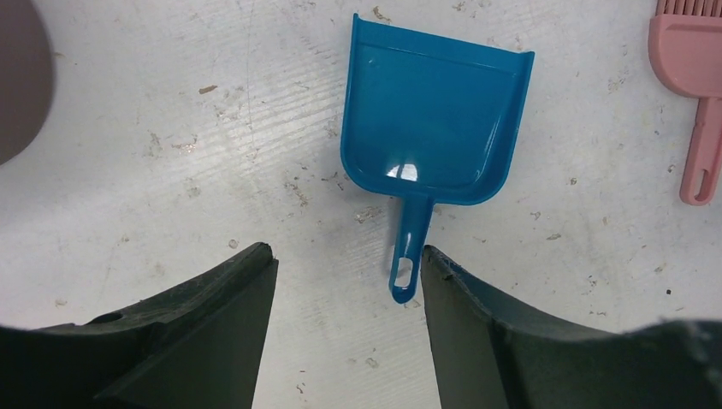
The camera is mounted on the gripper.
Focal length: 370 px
**How far away does the spot at x=281, y=32 sit from the point where this was shot? Tell me briefly.**
24.8 cm, roughly.

**does the camera sit more than 20 cm from the spot at x=444, y=201
Return a boolean.**
True

**What distance separates the spot at x=252, y=40 from the camera? Answer in a sentence.**
I'd estimate 24.8 cm.

**Measure the straight-line distance from the spot at x=444, y=201 to the spot at x=388, y=84. Tell me briefly.**
approx 9.0 cm

**At what distance from the camera does the spot at x=677, y=178 appear? Answer in a sentence.**
It's roughly 28.6 cm from the lens.

**I need the actual distance from the spot at x=477, y=137 to the spot at x=281, y=32, not the on-screen one. Tell me briefly.**
Roughly 15.5 cm.

**How far do you reckon the spot at x=38, y=24 is from the spot at x=677, y=178? Tell me briefly.**
Estimated: 46.5 cm.

**How far off is the spot at x=388, y=84 from whoever took this picture? Tell me briefly.**
About 25.8 cm.

